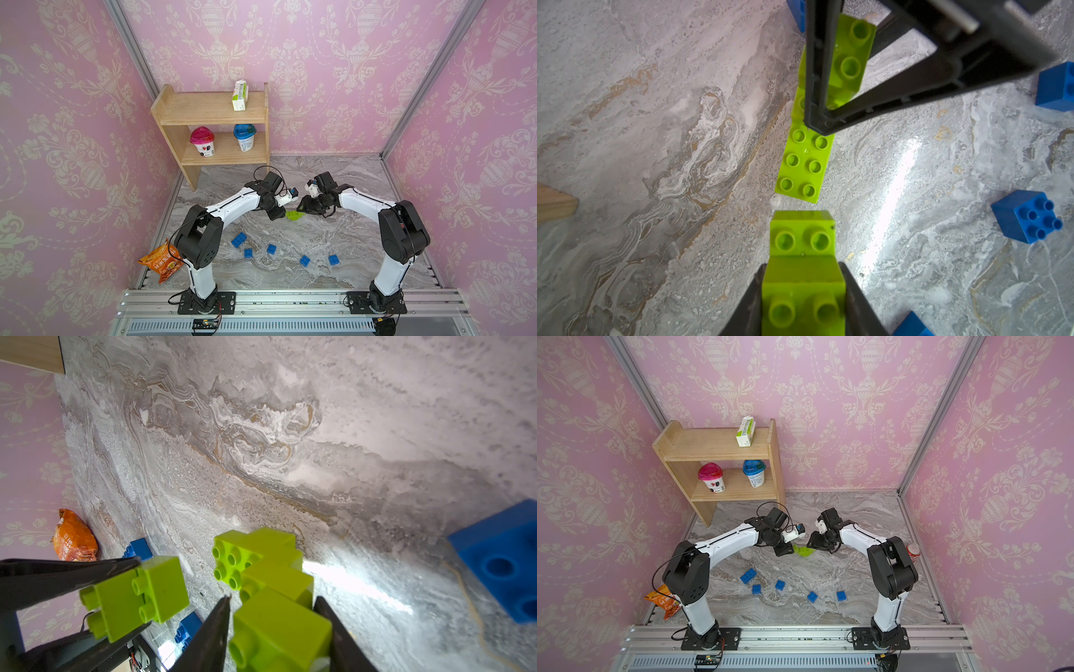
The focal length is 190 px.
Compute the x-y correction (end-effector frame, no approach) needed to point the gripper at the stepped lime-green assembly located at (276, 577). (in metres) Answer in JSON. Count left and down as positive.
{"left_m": -0.003, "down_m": -0.015}

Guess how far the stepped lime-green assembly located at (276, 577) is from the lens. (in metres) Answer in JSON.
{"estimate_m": 0.093}

